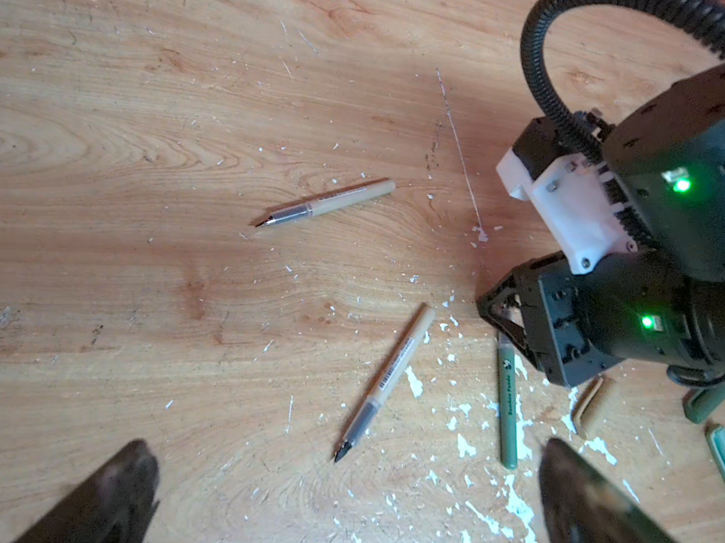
Need the farther of the spot at pixel x=637, y=77 and the spot at pixel x=223, y=525 from the camera. the spot at pixel x=637, y=77
Could you estimate how far the spot at pixel x=313, y=0 is from the camera? about 365mm
How far from the camera would you say the spot at pixel x=76, y=512 is? about 76mm
Give the depth of the spot at pixel x=112, y=398 relative to the camera. about 232mm
